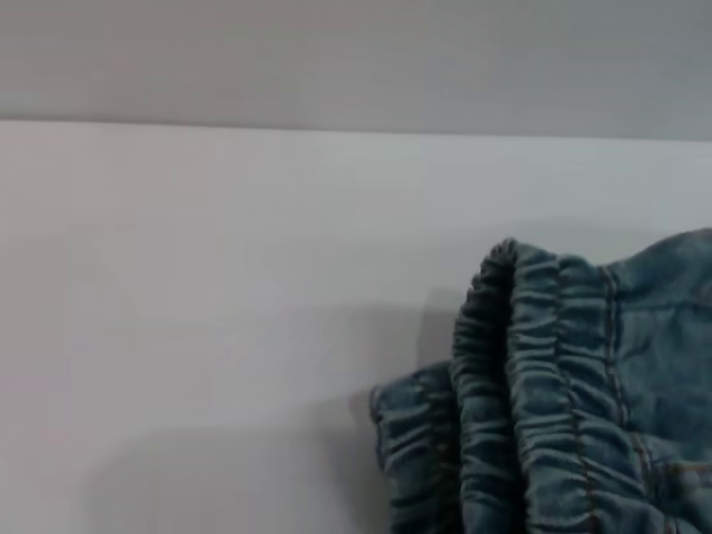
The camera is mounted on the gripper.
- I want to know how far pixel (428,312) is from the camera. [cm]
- Maybe 28.5 cm.
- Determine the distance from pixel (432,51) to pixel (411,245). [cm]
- My estimate is 9.4 cm.
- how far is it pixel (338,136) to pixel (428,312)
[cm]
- They're about 11.1 cm apart.
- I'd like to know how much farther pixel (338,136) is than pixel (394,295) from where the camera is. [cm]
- My estimate is 5.6 cm.
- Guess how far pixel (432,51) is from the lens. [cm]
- The camera is 32.1 cm from pixel (432,51).
